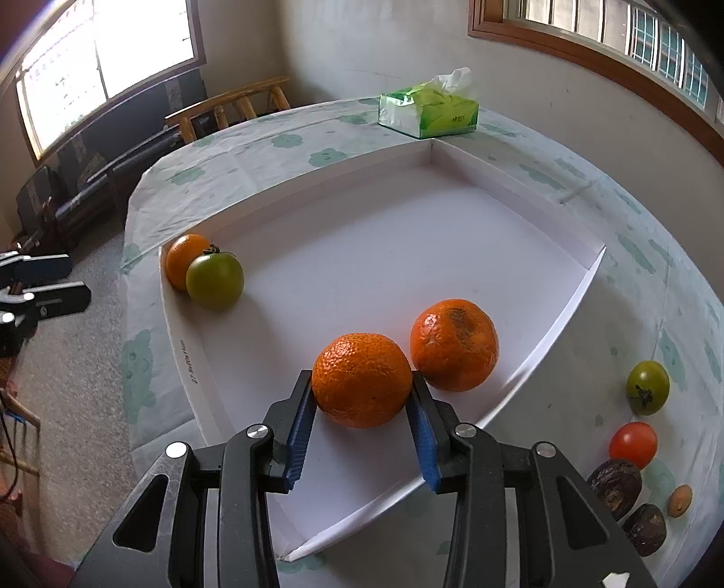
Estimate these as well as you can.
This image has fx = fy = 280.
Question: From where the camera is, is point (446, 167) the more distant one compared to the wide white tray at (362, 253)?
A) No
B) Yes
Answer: B

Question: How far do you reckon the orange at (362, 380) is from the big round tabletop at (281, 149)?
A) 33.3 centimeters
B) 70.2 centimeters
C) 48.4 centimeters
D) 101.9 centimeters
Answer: A

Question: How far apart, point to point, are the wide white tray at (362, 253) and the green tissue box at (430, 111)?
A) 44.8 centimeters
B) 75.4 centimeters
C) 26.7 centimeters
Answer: C

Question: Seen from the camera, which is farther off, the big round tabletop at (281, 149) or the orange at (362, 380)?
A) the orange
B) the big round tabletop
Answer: B

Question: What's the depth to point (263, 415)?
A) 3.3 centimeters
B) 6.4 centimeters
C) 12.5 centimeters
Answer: C

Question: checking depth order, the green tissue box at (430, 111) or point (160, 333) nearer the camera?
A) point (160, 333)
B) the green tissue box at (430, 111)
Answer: A

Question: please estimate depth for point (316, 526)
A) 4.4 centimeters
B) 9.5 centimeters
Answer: B

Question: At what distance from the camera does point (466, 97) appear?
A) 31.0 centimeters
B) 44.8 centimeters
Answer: A

